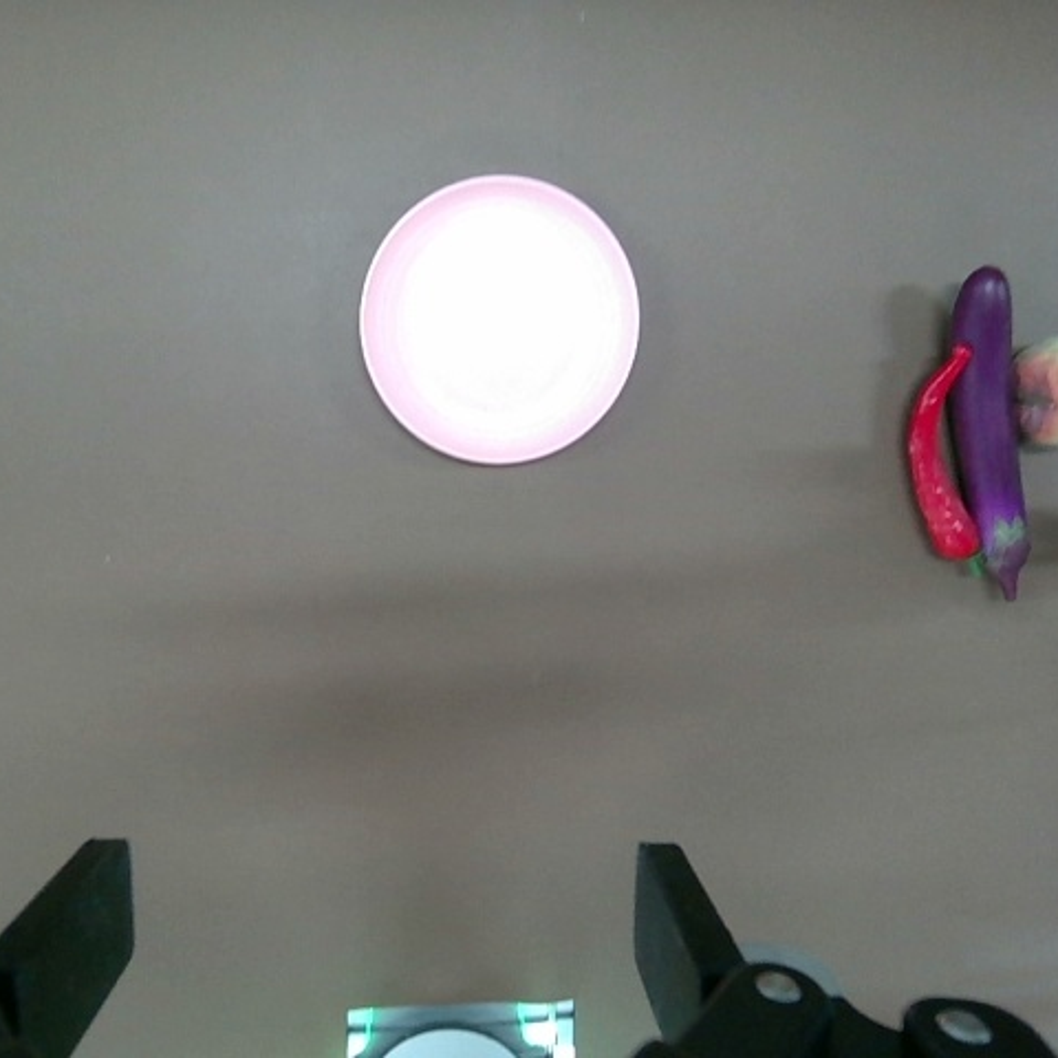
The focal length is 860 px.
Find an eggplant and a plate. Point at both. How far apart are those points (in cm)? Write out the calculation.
Eggplant: pixel (986, 391), depth ≈ 60.9 cm
Plate: pixel (501, 307), depth ≈ 61.5 cm
Offset in the image plane ≈ 35.4 cm
Depth offset = 61.5 - 60.9 = 0.6 cm
Straight-line distance = √(offset in the image plane² + depth offset²) = √(35.4² + 0.6²) = 35.4 cm
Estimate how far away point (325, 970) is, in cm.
71.6
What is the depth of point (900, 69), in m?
0.60
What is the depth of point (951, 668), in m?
0.68
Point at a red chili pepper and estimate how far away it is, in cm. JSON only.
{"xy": [951, 527], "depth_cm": 63.6}
